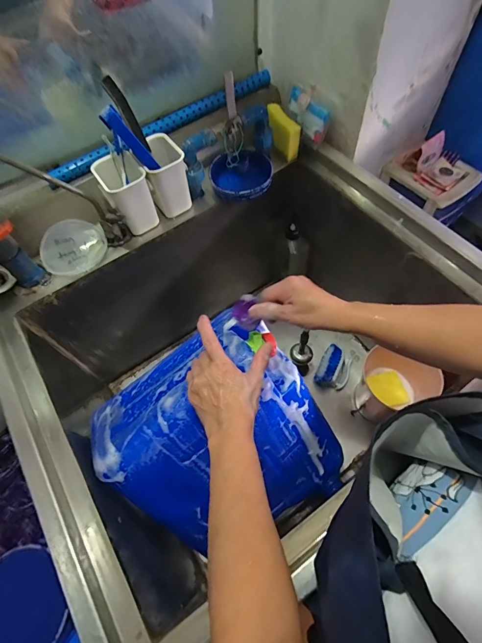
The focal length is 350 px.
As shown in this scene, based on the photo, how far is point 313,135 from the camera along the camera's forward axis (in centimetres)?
69.7

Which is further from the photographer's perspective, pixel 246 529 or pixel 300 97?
pixel 300 97

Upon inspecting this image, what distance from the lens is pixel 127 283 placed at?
2.315 ft

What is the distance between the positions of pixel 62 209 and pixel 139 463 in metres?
0.474

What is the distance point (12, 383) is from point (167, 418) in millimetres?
235

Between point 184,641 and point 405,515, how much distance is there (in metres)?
0.298

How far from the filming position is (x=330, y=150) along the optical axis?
2.282 ft

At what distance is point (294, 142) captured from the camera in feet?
2.301

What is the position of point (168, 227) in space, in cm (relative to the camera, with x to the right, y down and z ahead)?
(-14.1, -18.4, 68.3)

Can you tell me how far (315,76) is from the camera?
26.05 inches

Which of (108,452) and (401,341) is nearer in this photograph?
(401,341)

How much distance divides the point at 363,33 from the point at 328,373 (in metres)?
0.655

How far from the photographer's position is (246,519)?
0.325 metres

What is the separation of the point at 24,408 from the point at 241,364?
31.1 centimetres

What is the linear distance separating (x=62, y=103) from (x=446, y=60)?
0.715m

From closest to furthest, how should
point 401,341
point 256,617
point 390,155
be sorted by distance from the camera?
point 256,617, point 401,341, point 390,155

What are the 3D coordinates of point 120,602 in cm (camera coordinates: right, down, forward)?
(-13.5, 31.5, 39.3)

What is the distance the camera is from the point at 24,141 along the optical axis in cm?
58.8

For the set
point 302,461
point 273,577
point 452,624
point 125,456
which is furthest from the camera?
point 302,461

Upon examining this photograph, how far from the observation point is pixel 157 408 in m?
0.496

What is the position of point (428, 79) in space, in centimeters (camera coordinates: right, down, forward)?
(36.2, -46.7, 67.6)

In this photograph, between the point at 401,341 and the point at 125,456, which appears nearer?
the point at 401,341

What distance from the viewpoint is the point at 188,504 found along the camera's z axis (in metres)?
0.538
